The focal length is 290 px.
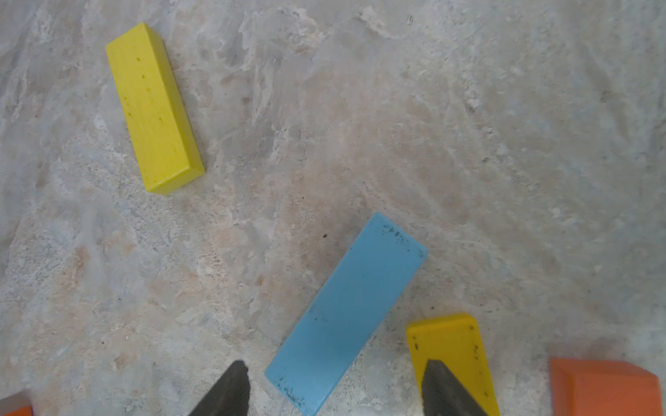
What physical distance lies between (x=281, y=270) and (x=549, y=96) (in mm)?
150

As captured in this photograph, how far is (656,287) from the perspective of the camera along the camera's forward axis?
0.384 ft

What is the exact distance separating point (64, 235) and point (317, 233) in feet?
0.533

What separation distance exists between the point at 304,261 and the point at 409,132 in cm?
8.1

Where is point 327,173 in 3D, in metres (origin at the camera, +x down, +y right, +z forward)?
(-0.016, -0.003, 0.150)

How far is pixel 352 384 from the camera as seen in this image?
0.452 feet

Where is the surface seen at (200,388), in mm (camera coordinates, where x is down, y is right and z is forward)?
(89, -70, 153)

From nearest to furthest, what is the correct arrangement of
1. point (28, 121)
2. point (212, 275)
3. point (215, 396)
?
1. point (215, 396)
2. point (212, 275)
3. point (28, 121)

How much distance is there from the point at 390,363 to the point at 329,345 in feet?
0.104

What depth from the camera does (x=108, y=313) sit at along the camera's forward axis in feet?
0.555

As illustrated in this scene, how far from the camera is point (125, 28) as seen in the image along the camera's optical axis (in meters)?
0.188

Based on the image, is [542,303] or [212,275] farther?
[212,275]

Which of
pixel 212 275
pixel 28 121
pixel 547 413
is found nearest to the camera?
pixel 547 413

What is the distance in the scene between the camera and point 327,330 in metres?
0.129

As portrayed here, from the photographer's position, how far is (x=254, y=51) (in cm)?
16.7

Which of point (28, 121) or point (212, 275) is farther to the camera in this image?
point (28, 121)

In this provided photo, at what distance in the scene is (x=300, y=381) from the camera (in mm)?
129

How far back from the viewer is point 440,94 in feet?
0.467

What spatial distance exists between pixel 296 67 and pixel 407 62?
0.060m

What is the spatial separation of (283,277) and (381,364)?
62 mm

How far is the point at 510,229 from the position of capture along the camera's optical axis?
13.0 centimetres

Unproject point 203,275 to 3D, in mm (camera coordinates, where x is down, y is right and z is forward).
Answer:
(35, -71, 159)
